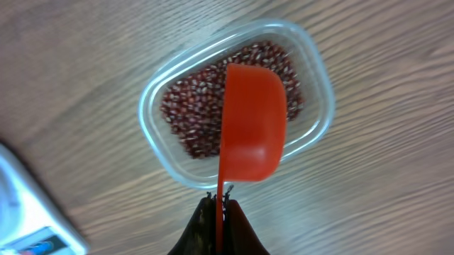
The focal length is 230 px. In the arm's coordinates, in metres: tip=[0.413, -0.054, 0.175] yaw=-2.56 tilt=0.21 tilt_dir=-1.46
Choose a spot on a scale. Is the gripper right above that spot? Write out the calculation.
Scale: pixel (38, 233)
Spot straight below the gripper: (212, 126)
Error right in the image: about -0.214 m
Error up in the image: about -0.140 m
Image right, in the arm's axes = (cos(yaw), sin(yaw)) = (cos(-2.56), sin(-2.56)) = (-0.836, -0.549)
Image up, in the arm's axes = (-sin(yaw), cos(yaw)) = (0.549, -0.836)
Move = error right * image right + error up * image up = -0.214 * (-0.836, -0.549) + (-0.140) * (0.549, -0.836) = (0.102, 0.235) m
Target = tip + move = (0.413, -0.054) + (0.102, 0.235) = (0.515, 0.181) m
Distance to move = sqrt(0.102^2 + 0.235^2) = 0.256 m
Lined up (within 0.02 m)? 0.256 >= 0.02, so no
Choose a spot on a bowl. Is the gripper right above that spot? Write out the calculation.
Bowl: pixel (194, 172)
Spot straight below the gripper: (212, 126)
Error right in the image: about -0.018 m
Error up in the image: about -0.038 m
Image right, in the arm's axes = (cos(yaw), sin(yaw)) = (cos(-2.56), sin(-2.56)) = (-0.836, -0.549)
Image up, in the arm's axes = (-sin(yaw), cos(yaw)) = (0.549, -0.836)
Move = error right * image right + error up * image up = -0.018 * (-0.836, -0.549) + (-0.038) * (0.549, -0.836) = (-0.006, 0.042) m
Target = tip + move = (0.413, -0.054) + (-0.006, 0.042) = (0.407, -0.012) m
Distance to move = sqrt((-0.006)^2 + 0.042^2) = 0.042 m
Lined up (within 0.02 m)? 0.042 >= 0.02, so no
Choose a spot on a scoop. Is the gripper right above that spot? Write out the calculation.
Scoop: pixel (254, 112)
Spot straight below the gripper: (212, 126)
Error right in the image: about 0.014 m
Error up in the image: about 0.039 m
Image right, in the arm's axes = (cos(yaw), sin(yaw)) = (cos(-2.56), sin(-2.56)) = (-0.836, -0.549)
Image up, in the arm's axes = (-sin(yaw), cos(yaw)) = (0.549, -0.836)
Move = error right * image right + error up * image up = 0.014 * (-0.836, -0.549) + 0.039 * (0.549, -0.836) = (0.010, -0.040) m
Target = tip + move = (0.413, -0.054) + (0.010, -0.040) = (0.423, -0.094) m
Distance to move = sqrt(0.010^2 + (-0.040)^2) = 0.041 m
Lined up (within 0.02 m)? 0.041 >= 0.02, so no
